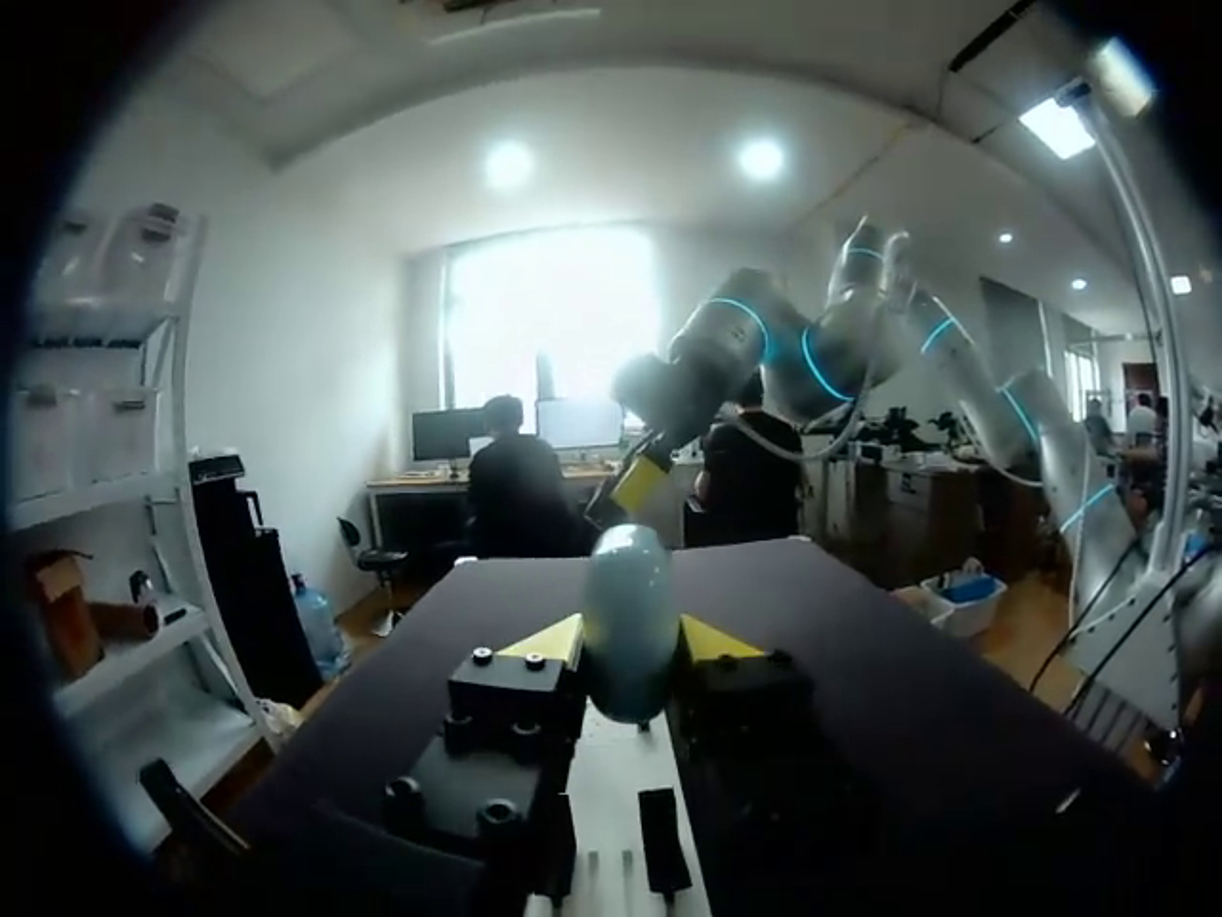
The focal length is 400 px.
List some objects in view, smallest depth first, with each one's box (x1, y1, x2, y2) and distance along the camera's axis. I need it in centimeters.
- blue water bottle: [292, 573, 349, 680]; 125.8 cm
- black office chair: [338, 518, 409, 636]; 168.4 cm
- wooden desk: [367, 464, 613, 552]; 252.5 cm
- computer monitor: [412, 409, 485, 462]; 255.7 cm
- computer monitor: [537, 399, 624, 449]; 258.7 cm

